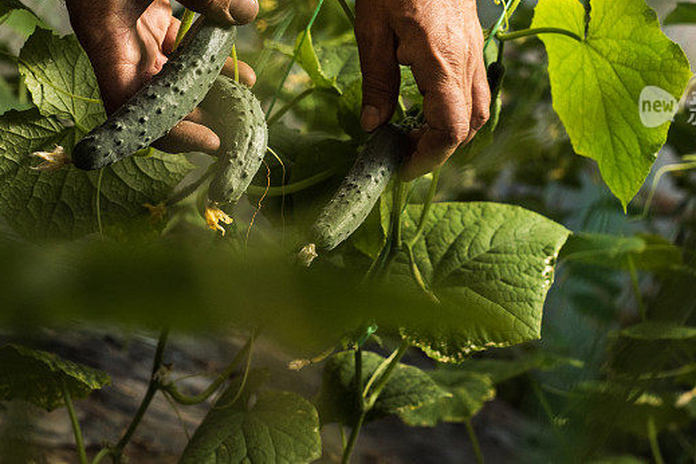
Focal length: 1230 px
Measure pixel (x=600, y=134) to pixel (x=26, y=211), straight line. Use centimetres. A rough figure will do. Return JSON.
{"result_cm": 40}

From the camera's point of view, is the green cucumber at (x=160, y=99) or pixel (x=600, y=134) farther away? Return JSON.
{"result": "pixel (x=600, y=134)"}

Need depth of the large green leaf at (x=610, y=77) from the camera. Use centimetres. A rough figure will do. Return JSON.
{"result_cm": 88}

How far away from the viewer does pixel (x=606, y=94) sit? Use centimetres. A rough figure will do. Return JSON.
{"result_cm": 88}

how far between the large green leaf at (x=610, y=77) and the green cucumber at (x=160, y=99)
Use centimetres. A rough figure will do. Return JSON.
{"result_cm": 38}

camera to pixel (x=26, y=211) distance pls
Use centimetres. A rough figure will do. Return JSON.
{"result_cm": 82}

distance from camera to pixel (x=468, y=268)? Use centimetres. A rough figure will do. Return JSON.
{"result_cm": 87}

